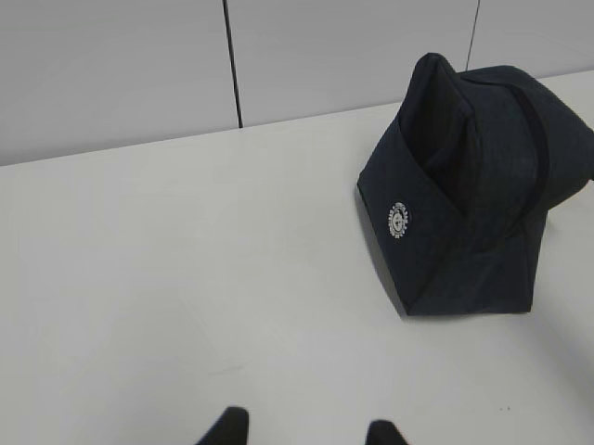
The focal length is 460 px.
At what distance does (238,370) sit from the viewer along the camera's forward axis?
39.5 cm

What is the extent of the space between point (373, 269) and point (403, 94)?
0.392 m

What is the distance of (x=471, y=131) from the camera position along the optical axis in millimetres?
360

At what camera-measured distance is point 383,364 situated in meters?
0.395

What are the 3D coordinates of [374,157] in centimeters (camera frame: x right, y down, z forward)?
(8.8, -5.7, 51.8)

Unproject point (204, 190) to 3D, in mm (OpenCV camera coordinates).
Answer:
(-118, -22, 584)

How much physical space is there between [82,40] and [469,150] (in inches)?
19.24

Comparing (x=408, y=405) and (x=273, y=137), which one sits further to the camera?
(x=273, y=137)

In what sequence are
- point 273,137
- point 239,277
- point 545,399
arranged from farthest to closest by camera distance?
point 273,137 > point 239,277 > point 545,399

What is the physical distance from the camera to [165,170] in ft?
2.032

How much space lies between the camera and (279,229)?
1.723ft

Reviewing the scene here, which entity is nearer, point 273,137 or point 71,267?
point 71,267

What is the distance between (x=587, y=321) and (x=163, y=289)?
402mm

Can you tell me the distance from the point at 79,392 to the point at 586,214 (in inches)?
21.62

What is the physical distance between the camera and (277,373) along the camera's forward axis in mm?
392

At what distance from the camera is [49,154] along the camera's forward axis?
663mm

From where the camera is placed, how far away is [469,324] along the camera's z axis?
423 mm

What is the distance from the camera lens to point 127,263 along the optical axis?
1.618 ft

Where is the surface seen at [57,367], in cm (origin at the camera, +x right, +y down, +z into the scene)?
(-21.0, 14.0, 40.4)

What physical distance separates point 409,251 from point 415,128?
0.121m

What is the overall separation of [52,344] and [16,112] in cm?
35.2

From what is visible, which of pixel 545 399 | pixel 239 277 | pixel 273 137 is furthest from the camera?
pixel 273 137
